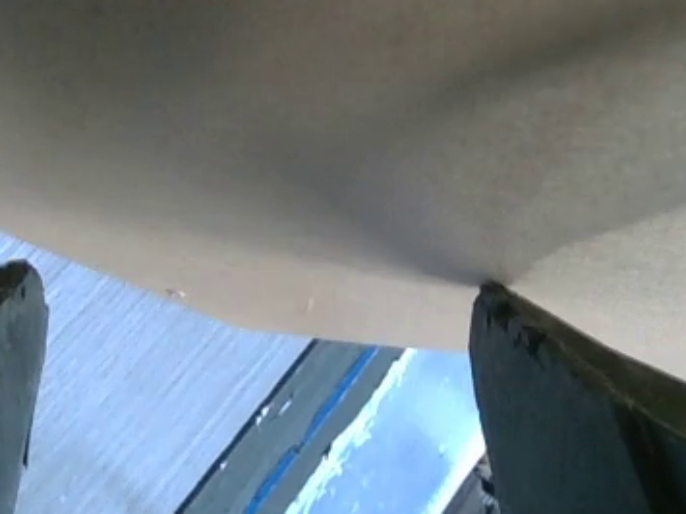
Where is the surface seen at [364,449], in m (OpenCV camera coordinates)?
(0.012, 0.115, 0.516)

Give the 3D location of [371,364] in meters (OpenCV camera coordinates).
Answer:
(0.014, 0.055, 0.444)

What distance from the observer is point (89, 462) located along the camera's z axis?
26.7 cm

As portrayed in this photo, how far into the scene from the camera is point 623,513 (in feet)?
0.297

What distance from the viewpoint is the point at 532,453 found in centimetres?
11.9

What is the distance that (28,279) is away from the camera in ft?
0.449

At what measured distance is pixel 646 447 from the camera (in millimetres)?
85

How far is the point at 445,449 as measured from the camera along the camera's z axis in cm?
69.7

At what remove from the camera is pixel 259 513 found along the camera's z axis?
0.409 m

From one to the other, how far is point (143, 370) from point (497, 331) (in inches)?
6.27

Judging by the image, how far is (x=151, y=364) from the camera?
0.881 feet

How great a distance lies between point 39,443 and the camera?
236 mm

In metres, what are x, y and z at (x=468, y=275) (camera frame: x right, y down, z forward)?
(0.023, 0.003, 0.160)
